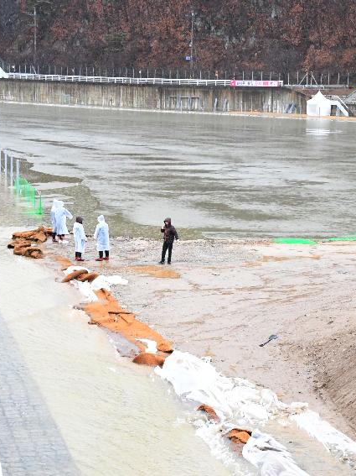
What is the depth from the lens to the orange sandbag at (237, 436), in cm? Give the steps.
Edges: (226, 433), (250, 438)
Actual size across the line of sight ~ 34.3 cm
Apparent size = sqrt((250 - 226)**2 + (438 - 433)**2) = 25 px
Focal length ~ 940 px
Distance = focal length * actual size / apparent size = 940 * 34.3 / 25 = 1289.7 cm
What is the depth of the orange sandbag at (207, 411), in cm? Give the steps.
Edges: (198, 406), (219, 421)
Actual size across the line of sight ~ 39.1 cm
Apparent size = sqrt((219 - 198)**2 + (421 - 406)**2) = 26 px
Distance = focal length * actual size / apparent size = 940 * 39.1 / 26 = 1413.6 cm
